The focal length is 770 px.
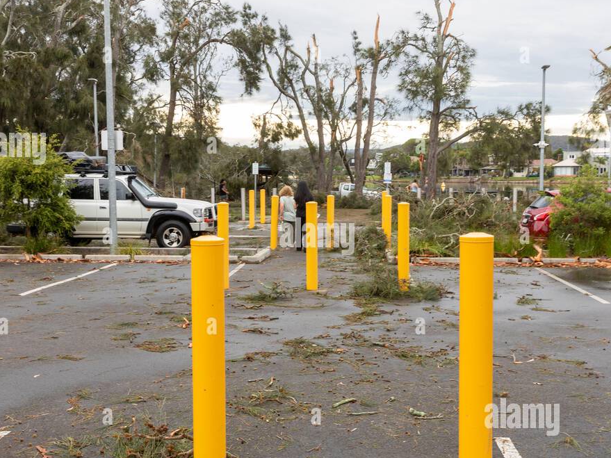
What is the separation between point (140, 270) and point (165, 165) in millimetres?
29559

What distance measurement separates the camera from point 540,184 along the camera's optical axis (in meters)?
38.7

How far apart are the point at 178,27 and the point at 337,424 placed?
131 ft

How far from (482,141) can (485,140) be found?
21cm

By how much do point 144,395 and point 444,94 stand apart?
33.3m

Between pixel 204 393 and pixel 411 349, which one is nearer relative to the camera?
pixel 204 393

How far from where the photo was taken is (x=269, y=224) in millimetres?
29212

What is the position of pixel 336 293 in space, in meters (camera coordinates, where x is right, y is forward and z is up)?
(0.48, 11.75, -0.99)

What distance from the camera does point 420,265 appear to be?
1571 cm

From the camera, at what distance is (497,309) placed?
33.3 feet

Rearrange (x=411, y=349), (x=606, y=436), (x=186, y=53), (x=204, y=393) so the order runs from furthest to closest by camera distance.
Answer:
(x=186, y=53)
(x=411, y=349)
(x=606, y=436)
(x=204, y=393)

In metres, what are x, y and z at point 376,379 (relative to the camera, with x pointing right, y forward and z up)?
(0.62, 6.61, -1.31)

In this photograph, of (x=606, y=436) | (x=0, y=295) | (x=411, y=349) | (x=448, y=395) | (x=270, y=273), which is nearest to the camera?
(x=606, y=436)

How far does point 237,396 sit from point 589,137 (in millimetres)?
42708

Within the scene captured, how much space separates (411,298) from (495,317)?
75.4 inches

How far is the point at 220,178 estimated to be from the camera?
148 ft

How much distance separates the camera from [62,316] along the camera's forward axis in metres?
9.82

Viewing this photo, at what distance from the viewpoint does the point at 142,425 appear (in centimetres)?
520

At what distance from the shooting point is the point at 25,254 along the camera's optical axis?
16.5m

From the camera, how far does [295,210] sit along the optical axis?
19.0m

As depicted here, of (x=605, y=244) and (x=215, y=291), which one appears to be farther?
(x=605, y=244)

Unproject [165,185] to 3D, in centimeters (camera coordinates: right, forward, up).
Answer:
(-823, 4536, 255)
